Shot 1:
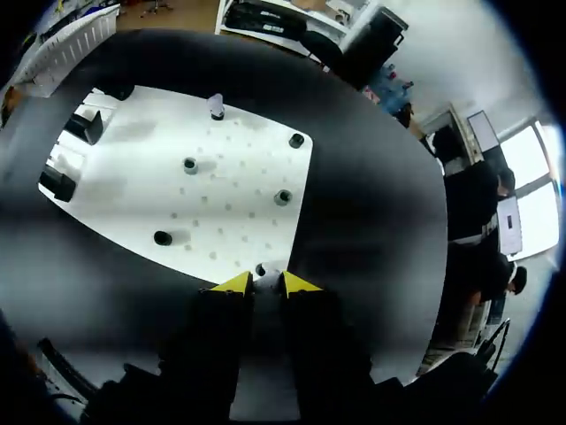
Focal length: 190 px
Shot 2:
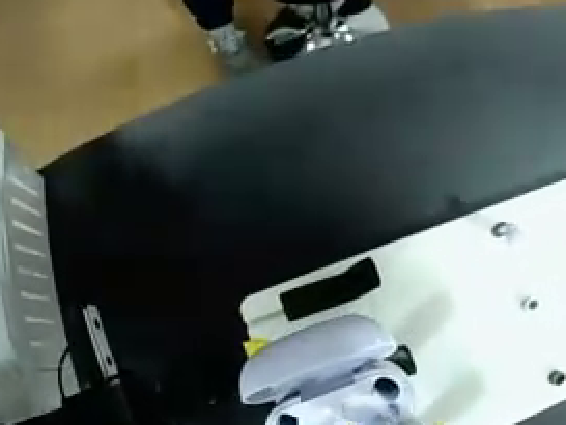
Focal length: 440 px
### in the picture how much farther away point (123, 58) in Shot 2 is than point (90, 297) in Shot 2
roughly 1.054 m

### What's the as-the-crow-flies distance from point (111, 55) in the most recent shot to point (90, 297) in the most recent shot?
roughly 1.333 m

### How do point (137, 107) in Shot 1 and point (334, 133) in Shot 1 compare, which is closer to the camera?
point (137, 107) in Shot 1

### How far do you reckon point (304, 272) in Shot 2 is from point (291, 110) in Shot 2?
roughly 0.135 m

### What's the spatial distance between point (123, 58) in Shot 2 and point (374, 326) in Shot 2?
roughly 1.540 m

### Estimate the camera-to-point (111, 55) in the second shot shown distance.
roughly 1.433 m

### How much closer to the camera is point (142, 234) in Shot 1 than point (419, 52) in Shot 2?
0.236 m

